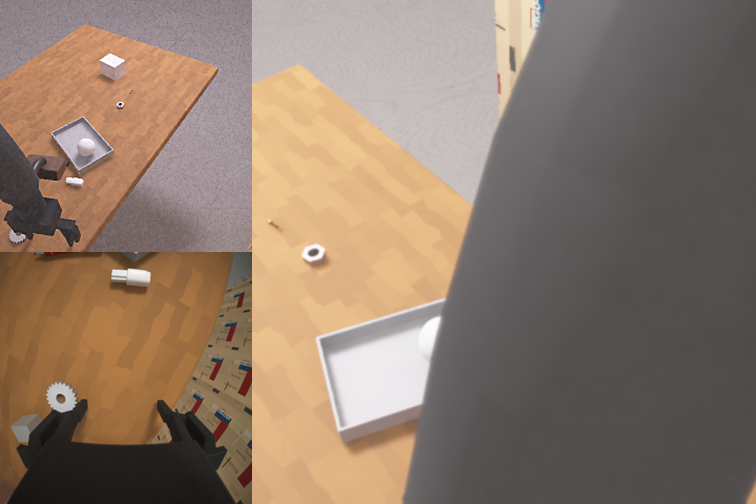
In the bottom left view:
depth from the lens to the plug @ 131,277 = 0.112 m.
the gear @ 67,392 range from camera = 0.144 m.
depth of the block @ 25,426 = 0.128 m.
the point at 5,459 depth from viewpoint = 0.185 m.
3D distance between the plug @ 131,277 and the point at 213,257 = 0.127 m.
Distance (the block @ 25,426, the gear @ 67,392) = 0.068 m.
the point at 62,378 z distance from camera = 0.147 m.
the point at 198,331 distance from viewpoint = 0.138 m.
